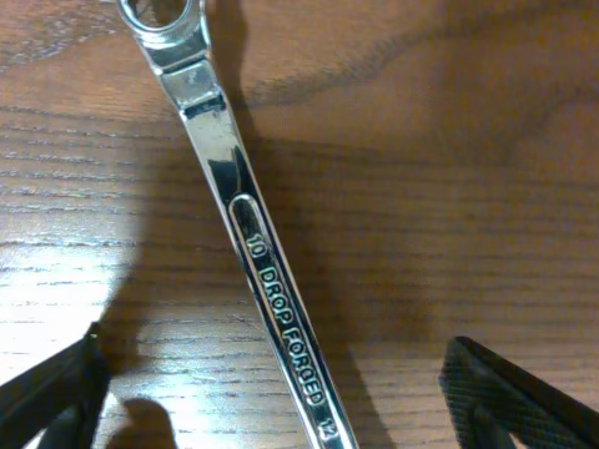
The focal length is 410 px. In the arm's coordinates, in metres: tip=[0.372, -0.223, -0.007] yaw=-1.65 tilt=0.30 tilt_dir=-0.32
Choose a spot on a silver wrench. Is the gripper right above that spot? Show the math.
Silver wrench: pixel (174, 44)
Going straight down, the gripper lands at: (270, 362)
Gap right in the picture: about -0.020 m
Gap up in the picture: about 0.071 m
Picture right, in the arm's axes = (cos(yaw), sin(yaw)) = (cos(-1.65), sin(-1.65)) = (-0.079, -0.997)
Picture up, in the arm's axes = (-sin(yaw), cos(yaw)) = (0.997, -0.079)
Move = gap right * picture right + gap up * picture up = -0.020 * (-0.079, -0.997) + 0.071 * (0.997, -0.079) = (0.072, 0.014) m
New position = tip + move = (0.372, -0.223) + (0.072, 0.014) = (0.444, -0.209) m
Distance to move = sqrt(0.072^2 + 0.014^2) = 0.073 m
Lined up (within 0.02 m)? 0.073 >= 0.02, so no
